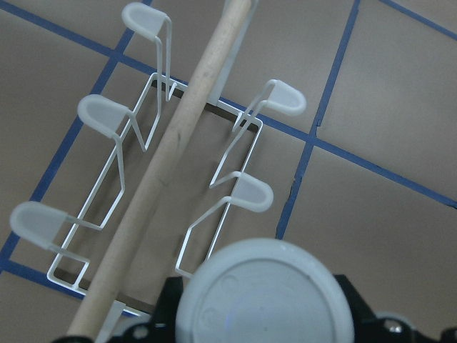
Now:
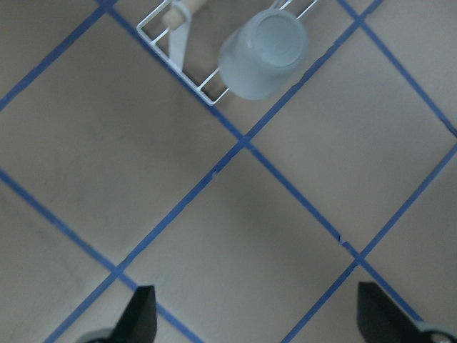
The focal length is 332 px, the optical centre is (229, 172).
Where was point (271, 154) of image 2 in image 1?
out of view
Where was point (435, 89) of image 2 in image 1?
[426, 174]
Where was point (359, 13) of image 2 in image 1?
[307, 132]
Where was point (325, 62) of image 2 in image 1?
[294, 203]
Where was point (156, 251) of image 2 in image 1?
out of view
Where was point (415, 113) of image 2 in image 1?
[419, 211]
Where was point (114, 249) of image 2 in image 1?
out of view
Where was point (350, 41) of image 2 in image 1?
[311, 166]
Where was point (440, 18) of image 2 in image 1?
[394, 97]
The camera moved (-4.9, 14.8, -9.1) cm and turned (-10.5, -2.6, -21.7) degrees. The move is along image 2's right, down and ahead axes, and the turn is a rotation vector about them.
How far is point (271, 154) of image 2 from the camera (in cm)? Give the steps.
Same point in image 1: out of view, so can't triangulate
Estimated depth ≈ 45.4 cm
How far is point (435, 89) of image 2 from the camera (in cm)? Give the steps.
Same point in image 1: (426, 174)
Lens distortion: small
With the camera's turn undone = (426, 174) rotated by (10.5, 2.6, 21.7) degrees = (442, 191)
Parallax in y = 191 - 89 = 102 px
Pixels from centre = 191 - 172 = 19 px
Depth = (focal length * move down - pixels from centre * move ahead) / parallax = (332 * 14.8 - 19 * (-9.1)) / 102 = (4913.6 - (-172.9)) / 102 = 5086.5 / 102 = 49.9 cm
